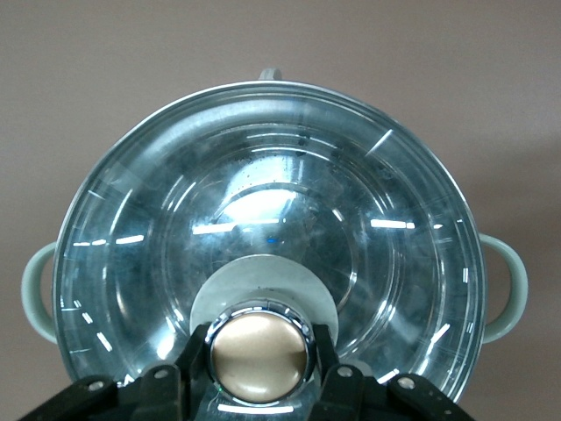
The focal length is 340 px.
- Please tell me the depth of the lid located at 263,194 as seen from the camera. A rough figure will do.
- about 22 cm
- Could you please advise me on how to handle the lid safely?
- Hold it securely by its knob and set it down gently, as it could crack or chip if dropped.
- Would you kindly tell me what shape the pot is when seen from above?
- It is round, with a looped handle on either side.
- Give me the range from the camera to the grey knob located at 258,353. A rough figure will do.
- about 14 cm
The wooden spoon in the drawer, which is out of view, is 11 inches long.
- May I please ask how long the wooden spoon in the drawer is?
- The wooden spoon in the drawer is 11 inches long.
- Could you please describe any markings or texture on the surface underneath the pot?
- The surface looks plain and smooth, with no obvious pattern.
